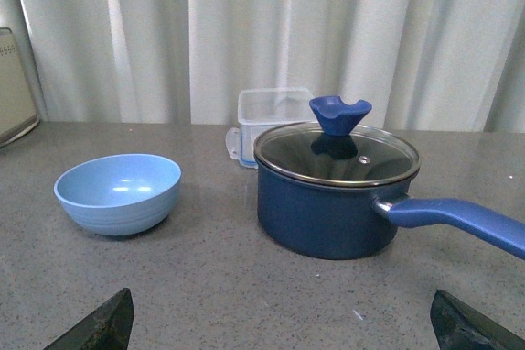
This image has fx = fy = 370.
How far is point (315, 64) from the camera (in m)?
0.680
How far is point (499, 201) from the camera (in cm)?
48.3
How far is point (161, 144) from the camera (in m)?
0.650
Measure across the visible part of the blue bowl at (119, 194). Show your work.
Real span ≈ 12.2 cm
Edges: (55, 194), (177, 194)
Apparent span = 177 - 55 = 122 px
